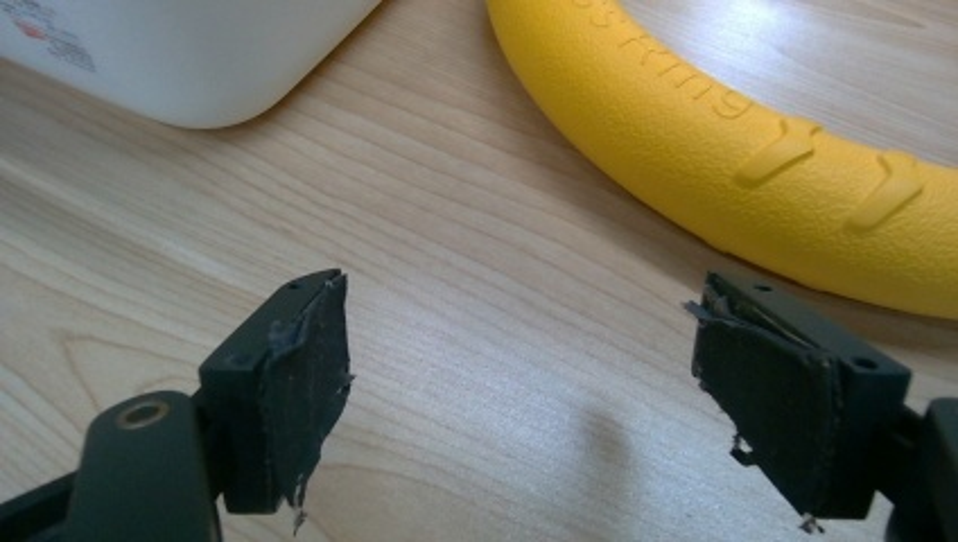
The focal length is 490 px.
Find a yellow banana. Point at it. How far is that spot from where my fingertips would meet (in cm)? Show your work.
Where the fingertips would meet: at (517, 299), depth: about 11.2 cm
Yellow banana: at (832, 208), depth: about 12.2 cm
Forward = object depth - fingertip depth = 12.2 - 11.2 = 1.0 cm
Right of the fingertips: about 8.0 cm
Down from the fingertips: about -2.2 cm
Total distance = sqrt(forward^2 + right^2 + down^2) = sqrt(1.0^2 + 8.0^2 + (-2.2)^2) = 8.4 cm
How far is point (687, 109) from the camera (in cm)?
13.1
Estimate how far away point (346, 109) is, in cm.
18.2
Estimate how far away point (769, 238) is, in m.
0.13
